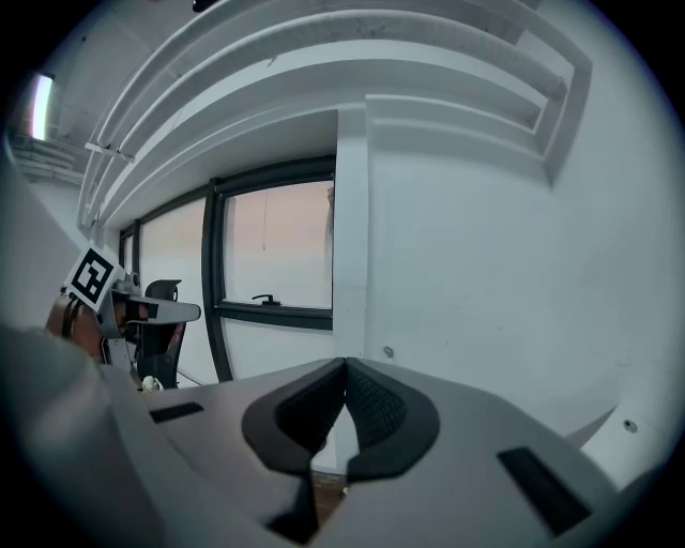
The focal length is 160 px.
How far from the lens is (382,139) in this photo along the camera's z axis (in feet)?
1.621

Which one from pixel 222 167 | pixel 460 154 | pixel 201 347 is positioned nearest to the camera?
pixel 460 154

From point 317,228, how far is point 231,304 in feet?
2.409

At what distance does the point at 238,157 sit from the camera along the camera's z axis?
2.236ft

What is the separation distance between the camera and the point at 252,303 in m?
0.923

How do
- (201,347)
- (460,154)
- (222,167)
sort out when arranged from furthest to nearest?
1. (201,347)
2. (222,167)
3. (460,154)

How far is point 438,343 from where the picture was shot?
0.513 meters

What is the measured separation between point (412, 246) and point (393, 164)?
1.013 feet

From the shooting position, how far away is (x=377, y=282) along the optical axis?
1.741ft

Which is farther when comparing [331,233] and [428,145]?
[331,233]

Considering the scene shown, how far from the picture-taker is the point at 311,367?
9.4 cm

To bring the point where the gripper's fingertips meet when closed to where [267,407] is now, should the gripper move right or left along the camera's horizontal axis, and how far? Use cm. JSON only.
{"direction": "left", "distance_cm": 2.2}

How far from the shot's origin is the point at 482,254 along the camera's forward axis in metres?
0.473

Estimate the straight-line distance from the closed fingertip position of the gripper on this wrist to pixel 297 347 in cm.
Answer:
92.6

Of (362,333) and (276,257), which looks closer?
(362,333)

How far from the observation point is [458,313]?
498 millimetres

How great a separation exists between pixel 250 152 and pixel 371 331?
41.33 inches

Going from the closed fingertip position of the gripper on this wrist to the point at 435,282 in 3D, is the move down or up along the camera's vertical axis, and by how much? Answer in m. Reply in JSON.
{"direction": "up", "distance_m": 0.040}

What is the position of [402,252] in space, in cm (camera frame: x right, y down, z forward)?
(19.1, -8.7, 51.4)

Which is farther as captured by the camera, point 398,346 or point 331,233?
point 331,233

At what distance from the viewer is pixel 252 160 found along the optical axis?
72.9cm

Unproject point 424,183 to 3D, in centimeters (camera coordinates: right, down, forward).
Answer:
(27.8, -33.3, 48.8)

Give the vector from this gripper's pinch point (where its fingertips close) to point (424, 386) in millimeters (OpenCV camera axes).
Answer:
(44, -2, -43)

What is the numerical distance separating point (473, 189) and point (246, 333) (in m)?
1.419

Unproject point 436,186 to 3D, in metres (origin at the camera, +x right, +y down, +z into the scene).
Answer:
(0.321, -0.323, 0.482)

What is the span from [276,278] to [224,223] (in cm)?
57.6

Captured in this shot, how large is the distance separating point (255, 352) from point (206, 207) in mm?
1045
